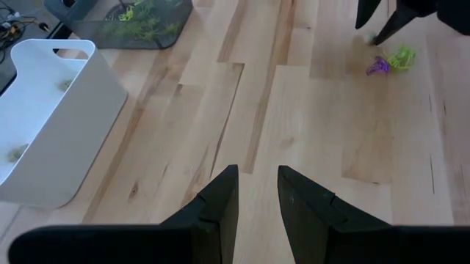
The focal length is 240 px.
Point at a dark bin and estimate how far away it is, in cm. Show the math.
Location: (123, 24)
Edge pixels: (65, 24), (184, 24)
Size in the image = 184 - 65 = 119 px
Actual size ≈ 18.9 cm
Depth = focal length * actual size / size in the image = 240 * 18.9 / 119 = 38.1 cm
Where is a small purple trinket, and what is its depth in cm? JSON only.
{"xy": [380, 66], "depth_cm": 28.3}
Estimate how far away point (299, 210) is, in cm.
7.8
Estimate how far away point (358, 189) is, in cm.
22.4
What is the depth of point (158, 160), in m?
0.281
